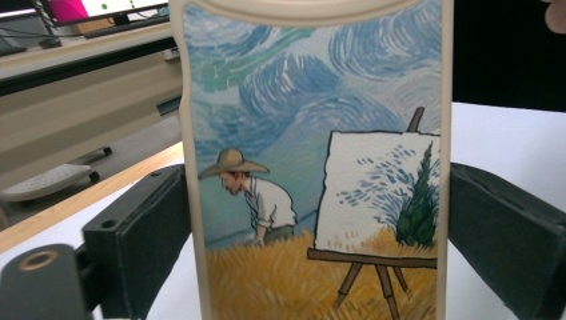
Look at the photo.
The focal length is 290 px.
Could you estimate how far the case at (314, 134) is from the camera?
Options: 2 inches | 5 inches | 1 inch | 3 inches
3 inches
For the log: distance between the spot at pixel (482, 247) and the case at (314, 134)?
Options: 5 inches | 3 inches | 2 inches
2 inches
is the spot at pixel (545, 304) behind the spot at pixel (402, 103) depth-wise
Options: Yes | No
No
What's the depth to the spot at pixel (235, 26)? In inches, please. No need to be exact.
3 inches
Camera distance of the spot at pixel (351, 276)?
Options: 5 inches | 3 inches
3 inches
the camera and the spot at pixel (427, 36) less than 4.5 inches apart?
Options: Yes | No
Yes
